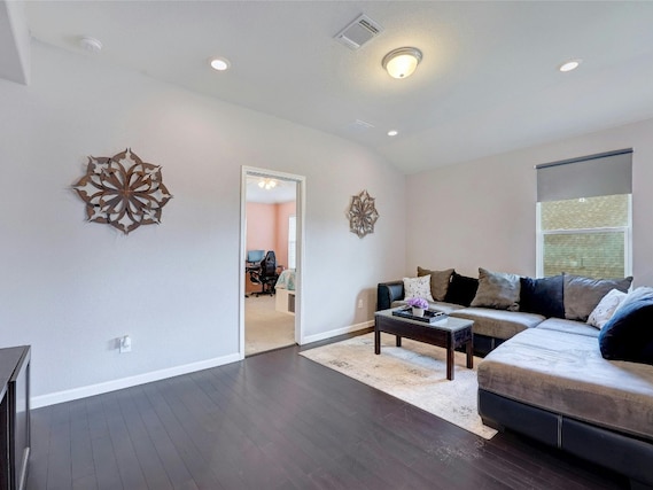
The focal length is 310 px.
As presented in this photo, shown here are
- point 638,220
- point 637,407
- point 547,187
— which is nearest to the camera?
point 637,407

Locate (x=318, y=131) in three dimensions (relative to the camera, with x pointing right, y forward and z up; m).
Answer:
(-0.11, 4.22, 1.55)

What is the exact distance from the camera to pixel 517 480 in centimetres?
168

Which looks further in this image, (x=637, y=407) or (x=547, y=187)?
(x=547, y=187)

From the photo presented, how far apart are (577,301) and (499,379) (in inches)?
79.7

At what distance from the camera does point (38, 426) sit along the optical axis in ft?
7.28

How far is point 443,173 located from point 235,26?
3782 mm

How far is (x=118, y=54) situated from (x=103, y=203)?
1.25 m

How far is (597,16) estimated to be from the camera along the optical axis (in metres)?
2.12

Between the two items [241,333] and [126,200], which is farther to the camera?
[241,333]

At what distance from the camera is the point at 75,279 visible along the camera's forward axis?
2597 millimetres

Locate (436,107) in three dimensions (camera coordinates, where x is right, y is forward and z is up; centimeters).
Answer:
(126, 351, 157)

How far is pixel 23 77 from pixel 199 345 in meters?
2.63

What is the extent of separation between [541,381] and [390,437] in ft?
3.34

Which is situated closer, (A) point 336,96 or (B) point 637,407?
(B) point 637,407

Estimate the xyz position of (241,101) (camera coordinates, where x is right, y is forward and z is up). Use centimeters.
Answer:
(-93, 340, 157)

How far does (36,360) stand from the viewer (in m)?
2.45

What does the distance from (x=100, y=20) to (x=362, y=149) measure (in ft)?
11.1

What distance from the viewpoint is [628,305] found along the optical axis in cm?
214

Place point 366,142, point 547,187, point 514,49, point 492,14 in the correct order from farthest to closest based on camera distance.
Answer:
point 366,142 > point 547,187 > point 514,49 > point 492,14

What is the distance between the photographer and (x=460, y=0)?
1.96 meters

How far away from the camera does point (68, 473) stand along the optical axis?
1765 mm

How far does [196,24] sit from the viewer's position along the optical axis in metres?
2.23
